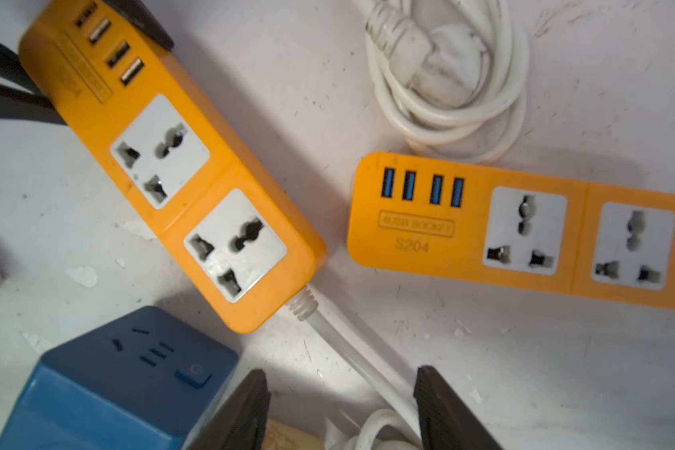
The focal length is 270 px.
Which way should the gripper move sideways to line up with the blue cube at pixel [127, 381], left or right? Answer: left
Should the gripper move right or left so that it ends up farther from the orange strip? Answer: right
Take the orange strip as the reference point: in the frame, is the blue cube at pixel [127, 381] up or down from it? Answer: down
